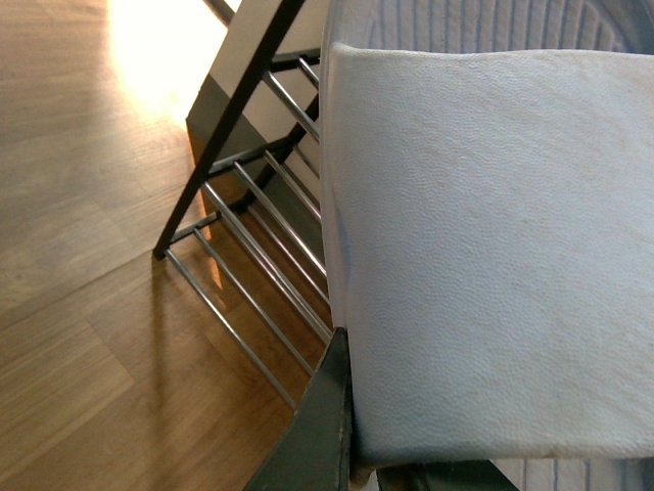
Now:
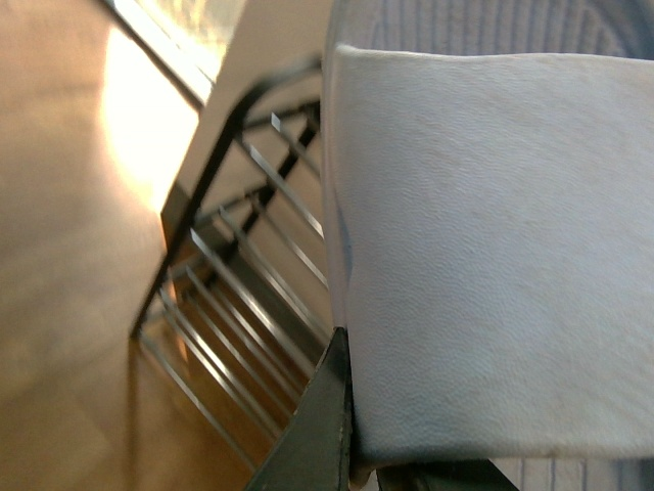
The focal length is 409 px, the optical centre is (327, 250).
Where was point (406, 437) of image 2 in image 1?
on the gripper
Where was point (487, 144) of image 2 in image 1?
moved
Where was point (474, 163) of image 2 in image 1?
moved
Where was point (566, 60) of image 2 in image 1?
moved
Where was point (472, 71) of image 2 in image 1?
moved
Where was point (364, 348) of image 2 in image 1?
on the gripper
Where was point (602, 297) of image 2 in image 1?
moved
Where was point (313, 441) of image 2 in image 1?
on the gripper
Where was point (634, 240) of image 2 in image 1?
moved
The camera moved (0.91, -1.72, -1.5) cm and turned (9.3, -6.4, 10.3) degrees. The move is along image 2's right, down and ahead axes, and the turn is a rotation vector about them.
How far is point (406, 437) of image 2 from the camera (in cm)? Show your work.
In image 1: it moves with the camera, so can't triangulate
Estimated depth: about 6.1 cm
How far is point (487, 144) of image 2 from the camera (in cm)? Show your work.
In image 1: it moved, so can't triangulate
Estimated depth: about 7.7 cm
